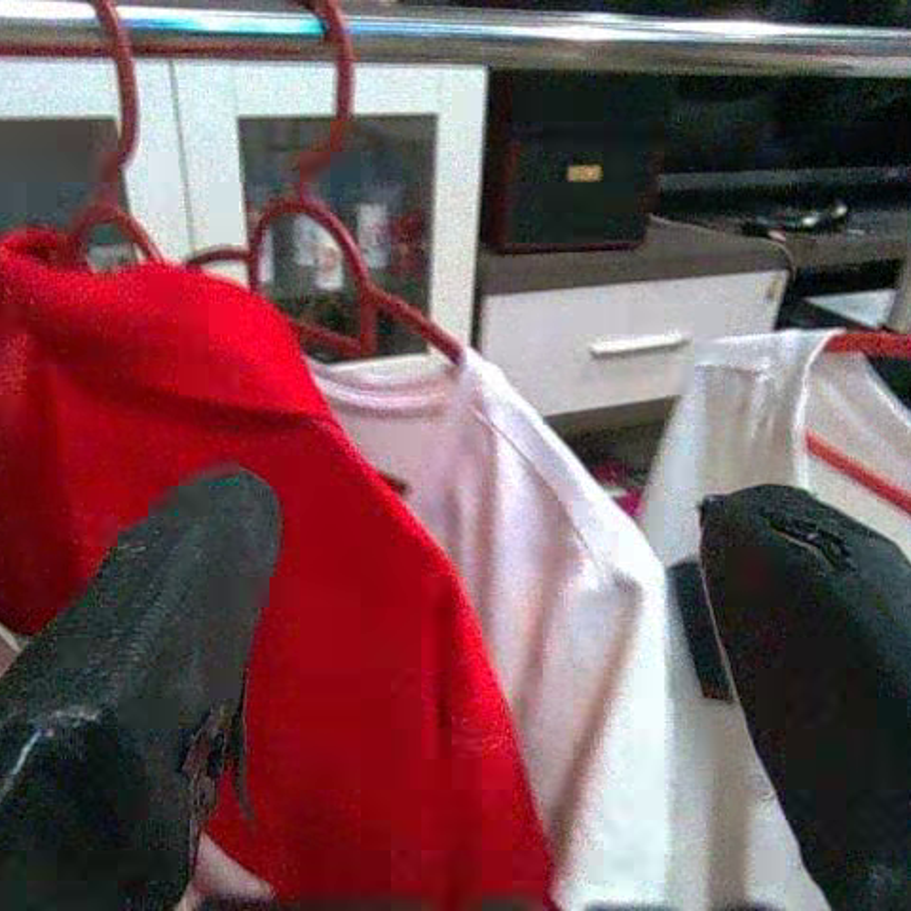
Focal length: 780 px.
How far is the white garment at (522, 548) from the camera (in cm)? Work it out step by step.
True span ≈ 21.1 cm
Edge pixels: (440, 368), (667, 863)
Span in pixels = √((667 - 440)² + (863 - 368)²) = 545 px
Depth = focal length · true span / span in pixels = 780 · 21.1 / 545 = 30.2 cm
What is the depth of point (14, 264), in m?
0.31
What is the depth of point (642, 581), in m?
0.28
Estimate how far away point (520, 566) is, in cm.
30.4
